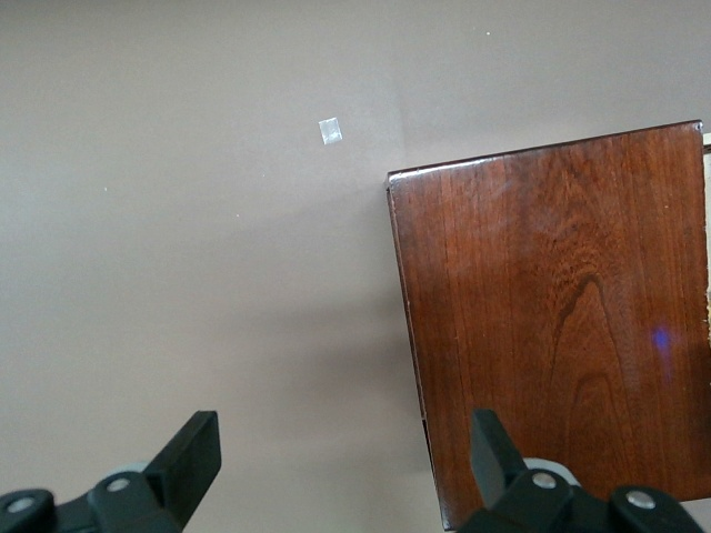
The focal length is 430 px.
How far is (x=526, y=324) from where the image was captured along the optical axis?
375 millimetres

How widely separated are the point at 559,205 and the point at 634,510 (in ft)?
1.005

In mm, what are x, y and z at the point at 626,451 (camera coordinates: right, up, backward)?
(246, -166, -393)

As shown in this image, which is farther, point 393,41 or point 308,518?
point 308,518

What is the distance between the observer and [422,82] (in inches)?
21.44

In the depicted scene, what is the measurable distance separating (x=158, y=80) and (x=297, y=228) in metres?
0.262

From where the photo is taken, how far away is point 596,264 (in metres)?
0.365

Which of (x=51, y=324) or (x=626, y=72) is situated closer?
(x=626, y=72)

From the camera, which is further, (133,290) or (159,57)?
(133,290)

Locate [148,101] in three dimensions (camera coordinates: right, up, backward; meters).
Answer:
(-0.276, 0.223, -0.560)

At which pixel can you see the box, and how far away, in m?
(556, 322), 0.374 m

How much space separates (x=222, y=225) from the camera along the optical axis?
0.582 meters

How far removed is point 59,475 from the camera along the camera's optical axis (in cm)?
65.0

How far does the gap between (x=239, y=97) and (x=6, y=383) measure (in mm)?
542

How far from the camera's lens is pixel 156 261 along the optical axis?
59.4cm

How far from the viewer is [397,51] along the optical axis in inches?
21.24

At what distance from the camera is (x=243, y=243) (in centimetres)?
58.5

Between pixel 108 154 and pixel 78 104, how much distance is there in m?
0.073
